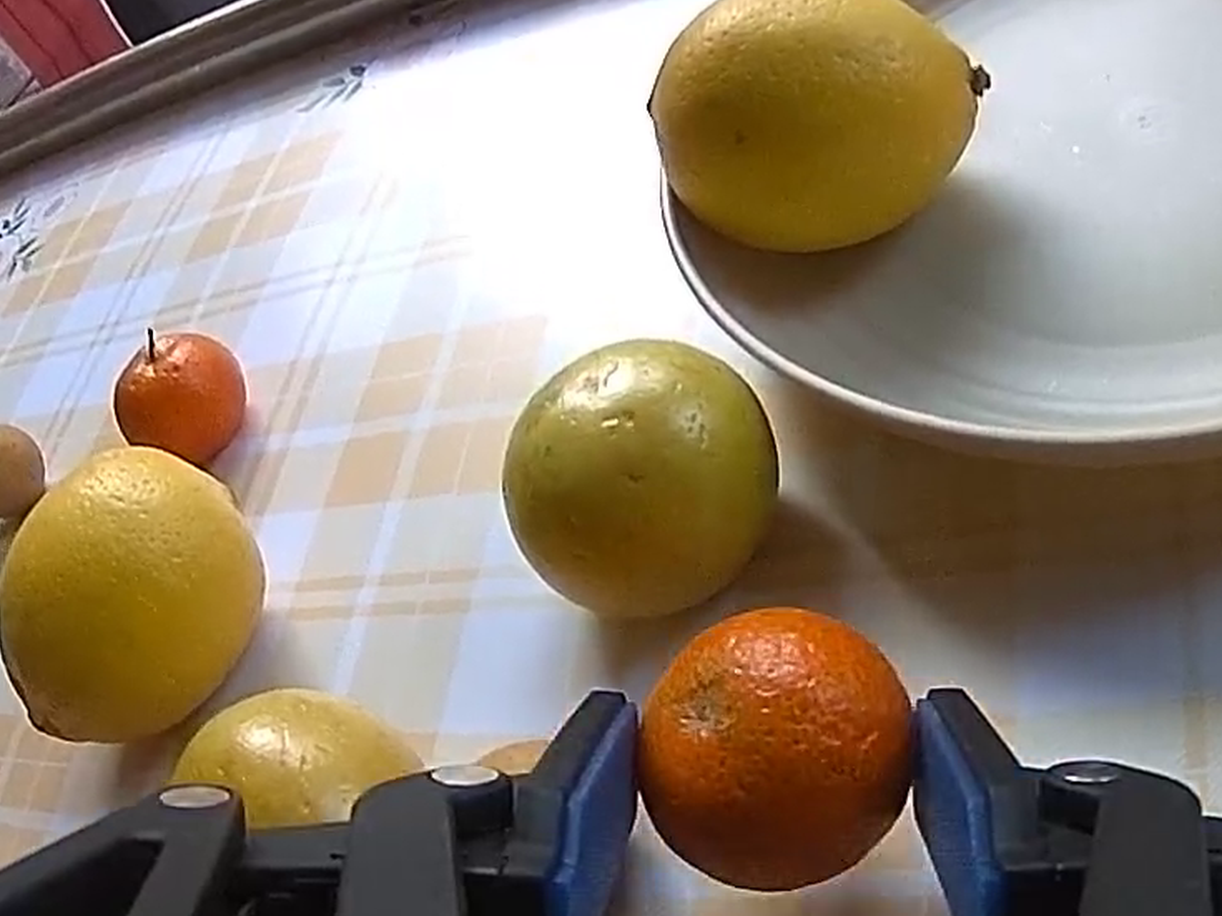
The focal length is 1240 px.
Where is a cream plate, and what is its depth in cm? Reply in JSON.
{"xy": [1176, 348], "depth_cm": 21.0}
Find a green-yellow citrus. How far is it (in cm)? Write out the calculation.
Pixel: (639, 474)
Endpoints: (542, 578), (742, 379)
Size in the image = sqrt((742 - 542)^2 + (578 - 379)^2) = 282 px
Real size ≈ 4.7 cm
Depth = focal length * real size / size in the image = 1240 * 4.7 / 282 = 20.7 cm
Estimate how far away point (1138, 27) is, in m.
0.265
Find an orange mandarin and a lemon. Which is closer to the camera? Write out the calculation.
Orange mandarin: at (777, 745), depth ≈ 12.5 cm
Lemon: at (807, 112), depth ≈ 21.7 cm
Comparison: 12.5 < 21.7
Closer: orange mandarin
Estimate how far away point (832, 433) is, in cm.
23.0
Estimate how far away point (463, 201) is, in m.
0.324
